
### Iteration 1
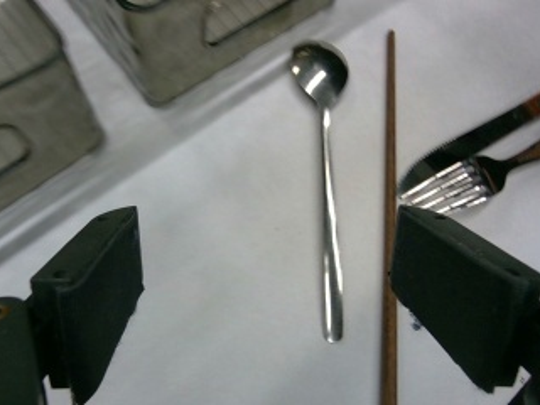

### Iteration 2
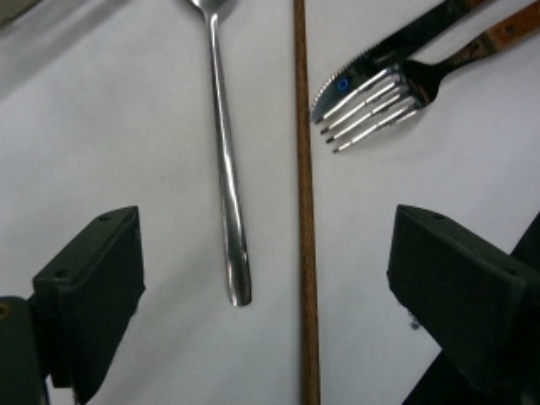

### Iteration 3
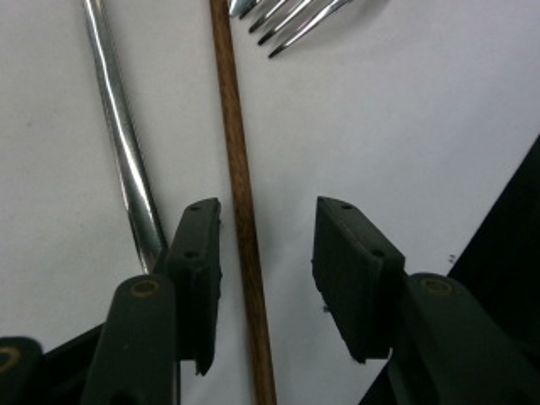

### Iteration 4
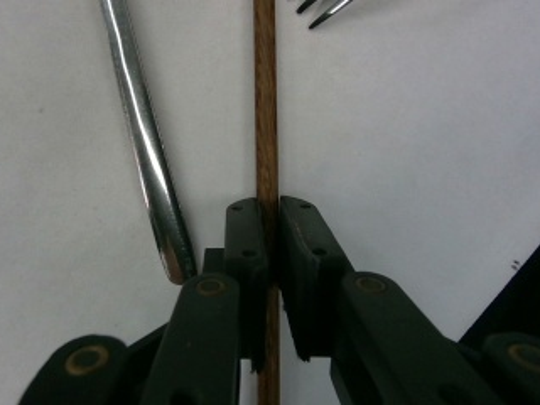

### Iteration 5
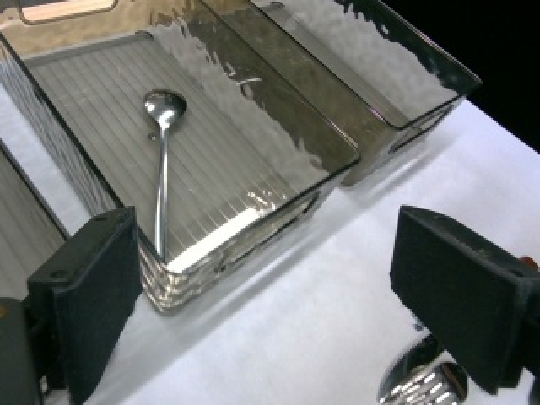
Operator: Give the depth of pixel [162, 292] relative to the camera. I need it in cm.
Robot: Around 19.2 cm.
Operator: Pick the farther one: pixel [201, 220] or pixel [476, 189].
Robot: Pixel [476, 189], by depth.
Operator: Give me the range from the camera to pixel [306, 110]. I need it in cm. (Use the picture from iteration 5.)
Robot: 26.4 cm or so.
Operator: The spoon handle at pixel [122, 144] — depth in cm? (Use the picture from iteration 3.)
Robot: It's roughly 11.1 cm from the lens.
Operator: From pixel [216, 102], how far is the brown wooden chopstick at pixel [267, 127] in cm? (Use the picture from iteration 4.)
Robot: About 1.6 cm apart.
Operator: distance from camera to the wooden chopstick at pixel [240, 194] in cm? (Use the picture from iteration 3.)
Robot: It's roughly 11.8 cm from the lens.
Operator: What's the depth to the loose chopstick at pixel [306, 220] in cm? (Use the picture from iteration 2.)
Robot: The camera is 16.3 cm from the loose chopstick at pixel [306, 220].
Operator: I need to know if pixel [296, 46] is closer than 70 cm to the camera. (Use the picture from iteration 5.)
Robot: Yes
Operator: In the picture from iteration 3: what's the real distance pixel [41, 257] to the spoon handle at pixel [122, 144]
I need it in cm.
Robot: Roughly 4.3 cm in a straight line.
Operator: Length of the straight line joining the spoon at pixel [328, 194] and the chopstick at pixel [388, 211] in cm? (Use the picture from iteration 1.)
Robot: About 3.6 cm.
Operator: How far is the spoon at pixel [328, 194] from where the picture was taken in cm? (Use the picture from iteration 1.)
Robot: 21.1 cm or so.
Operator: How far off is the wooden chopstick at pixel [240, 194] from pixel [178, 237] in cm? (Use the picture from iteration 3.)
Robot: 4.2 cm or so.
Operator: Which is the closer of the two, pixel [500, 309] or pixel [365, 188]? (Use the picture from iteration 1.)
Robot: Pixel [500, 309], I think.
